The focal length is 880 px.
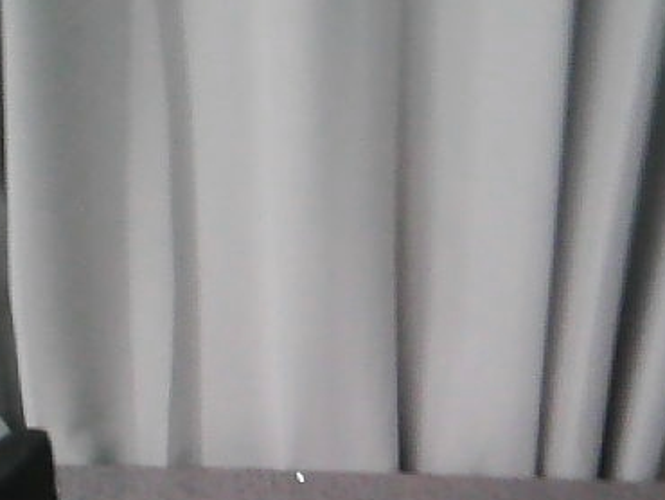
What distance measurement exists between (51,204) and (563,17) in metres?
0.36

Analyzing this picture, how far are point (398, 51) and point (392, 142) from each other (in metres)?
0.06

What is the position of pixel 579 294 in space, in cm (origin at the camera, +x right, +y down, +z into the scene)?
(18.0, 3.2, 63.1)

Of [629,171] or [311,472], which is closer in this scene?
[629,171]

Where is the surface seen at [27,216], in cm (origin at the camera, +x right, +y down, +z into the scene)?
(-20.8, -2.3, 61.8)

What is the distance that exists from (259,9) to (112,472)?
14.63 inches

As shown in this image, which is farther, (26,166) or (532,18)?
(26,166)

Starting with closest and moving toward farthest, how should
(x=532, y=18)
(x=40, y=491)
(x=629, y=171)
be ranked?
(x=40, y=491) → (x=532, y=18) → (x=629, y=171)

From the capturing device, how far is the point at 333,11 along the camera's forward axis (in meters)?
0.57

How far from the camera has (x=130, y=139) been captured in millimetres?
639

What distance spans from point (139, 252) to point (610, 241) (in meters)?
0.34

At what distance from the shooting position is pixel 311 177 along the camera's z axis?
60.8cm

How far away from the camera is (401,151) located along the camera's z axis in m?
0.61

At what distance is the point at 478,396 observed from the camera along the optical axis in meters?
0.67

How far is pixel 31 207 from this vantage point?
0.62m

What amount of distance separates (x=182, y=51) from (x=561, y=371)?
364 mm

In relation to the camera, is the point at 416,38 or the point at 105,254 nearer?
the point at 416,38

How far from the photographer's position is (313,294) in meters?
0.64

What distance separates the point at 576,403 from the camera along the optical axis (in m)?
0.67

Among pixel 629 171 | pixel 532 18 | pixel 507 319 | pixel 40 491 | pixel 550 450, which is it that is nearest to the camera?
pixel 40 491

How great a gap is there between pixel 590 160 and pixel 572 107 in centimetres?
3.9

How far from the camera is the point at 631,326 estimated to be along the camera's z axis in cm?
66.1

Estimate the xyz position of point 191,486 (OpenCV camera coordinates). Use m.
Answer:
(-0.107, 0.181, 0.682)
